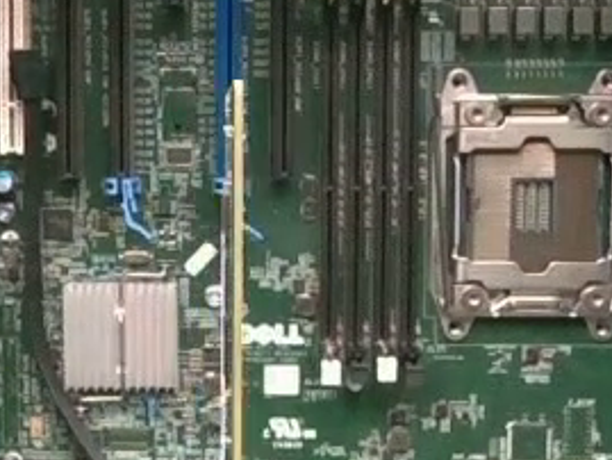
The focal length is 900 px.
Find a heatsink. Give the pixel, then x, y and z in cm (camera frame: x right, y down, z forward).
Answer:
(121, 335), at (-7.2, 4.1, 34.1)

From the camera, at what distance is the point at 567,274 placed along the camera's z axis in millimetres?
354

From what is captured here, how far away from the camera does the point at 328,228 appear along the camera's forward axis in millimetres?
349

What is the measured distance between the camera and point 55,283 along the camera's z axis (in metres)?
0.345

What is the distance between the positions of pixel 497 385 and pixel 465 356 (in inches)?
0.67

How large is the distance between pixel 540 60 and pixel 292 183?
0.344ft

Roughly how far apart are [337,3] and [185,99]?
6.8cm

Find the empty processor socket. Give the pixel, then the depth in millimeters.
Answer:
(538, 199), 354 millimeters

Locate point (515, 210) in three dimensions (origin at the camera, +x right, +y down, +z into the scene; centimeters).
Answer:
(7.8, -0.7, 35.3)

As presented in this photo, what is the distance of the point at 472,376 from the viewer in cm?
35.9

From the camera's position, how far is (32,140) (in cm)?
33.2

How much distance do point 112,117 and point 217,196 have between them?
51mm

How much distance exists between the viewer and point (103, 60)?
34.1 cm

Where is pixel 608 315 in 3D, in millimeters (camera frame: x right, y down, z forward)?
(115, 33, 360)

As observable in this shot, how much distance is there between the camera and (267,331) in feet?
1.154

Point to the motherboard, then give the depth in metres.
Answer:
[492,433], 0.361 metres

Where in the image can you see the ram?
[240,281]

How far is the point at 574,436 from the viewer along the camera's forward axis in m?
0.363
